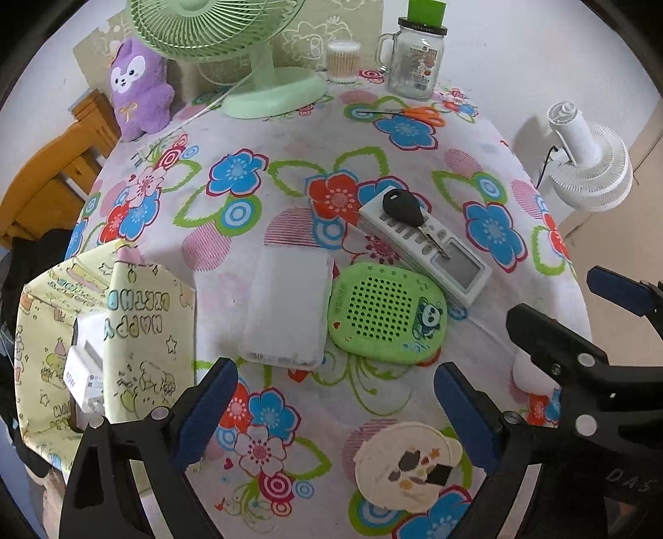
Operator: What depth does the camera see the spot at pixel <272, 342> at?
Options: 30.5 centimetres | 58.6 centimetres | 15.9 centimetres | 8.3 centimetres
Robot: 15.9 centimetres
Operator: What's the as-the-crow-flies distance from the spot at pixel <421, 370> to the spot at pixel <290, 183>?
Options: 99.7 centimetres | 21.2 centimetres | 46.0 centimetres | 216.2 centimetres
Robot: 21.2 centimetres
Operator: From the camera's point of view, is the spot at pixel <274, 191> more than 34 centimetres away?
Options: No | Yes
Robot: No
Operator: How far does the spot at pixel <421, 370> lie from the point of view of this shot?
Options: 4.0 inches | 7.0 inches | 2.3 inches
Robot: 7.0 inches
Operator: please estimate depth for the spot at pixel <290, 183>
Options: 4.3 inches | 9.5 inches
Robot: 9.5 inches
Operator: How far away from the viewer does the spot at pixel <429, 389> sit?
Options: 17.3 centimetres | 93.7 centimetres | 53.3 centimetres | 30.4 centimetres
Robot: 17.3 centimetres
